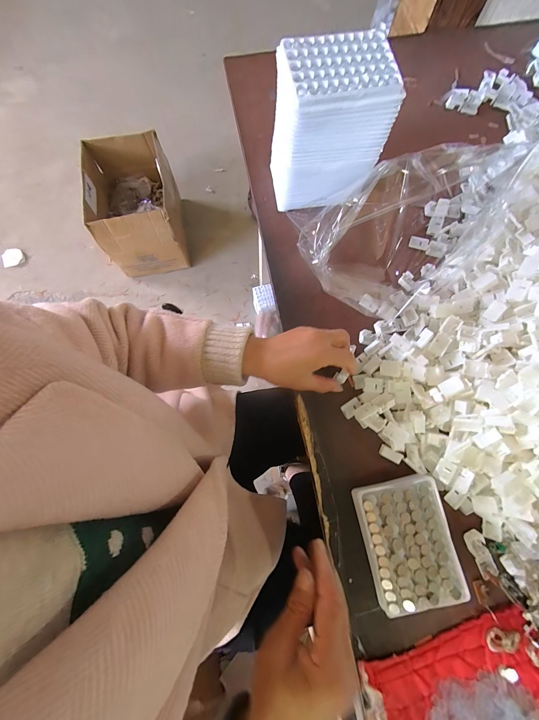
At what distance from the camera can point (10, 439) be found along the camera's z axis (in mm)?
160

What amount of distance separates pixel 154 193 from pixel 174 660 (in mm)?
1381

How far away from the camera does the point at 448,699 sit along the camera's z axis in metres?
0.308

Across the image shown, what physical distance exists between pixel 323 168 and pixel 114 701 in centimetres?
53.0

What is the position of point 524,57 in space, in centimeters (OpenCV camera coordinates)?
(48.8, -57.6, 53.8)

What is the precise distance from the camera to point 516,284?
0.357 meters

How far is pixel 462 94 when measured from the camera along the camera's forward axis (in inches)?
20.36

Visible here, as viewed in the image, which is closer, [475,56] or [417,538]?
[417,538]

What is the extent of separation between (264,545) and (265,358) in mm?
279

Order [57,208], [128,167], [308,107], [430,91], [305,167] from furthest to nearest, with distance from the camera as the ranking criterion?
1. [57,208]
2. [128,167]
3. [430,91]
4. [305,167]
5. [308,107]

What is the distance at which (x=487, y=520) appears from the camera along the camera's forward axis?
341 millimetres

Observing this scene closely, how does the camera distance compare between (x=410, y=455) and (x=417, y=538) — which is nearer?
(x=417, y=538)

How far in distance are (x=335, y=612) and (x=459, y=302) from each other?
382 mm

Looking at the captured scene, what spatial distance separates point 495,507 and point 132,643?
381 mm

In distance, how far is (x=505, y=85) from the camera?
1.710 feet

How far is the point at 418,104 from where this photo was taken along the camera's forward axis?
1.702ft

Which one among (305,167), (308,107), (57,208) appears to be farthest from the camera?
(57,208)

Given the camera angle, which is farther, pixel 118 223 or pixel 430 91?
pixel 118 223

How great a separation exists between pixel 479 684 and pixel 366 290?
484 millimetres

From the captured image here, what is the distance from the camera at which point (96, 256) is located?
1.236 metres

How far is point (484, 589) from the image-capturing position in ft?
1.089

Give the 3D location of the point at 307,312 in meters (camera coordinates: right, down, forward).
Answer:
(0.057, -0.069, 0.414)

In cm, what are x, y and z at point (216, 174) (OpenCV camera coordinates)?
(-25.6, -90.1, 137.0)
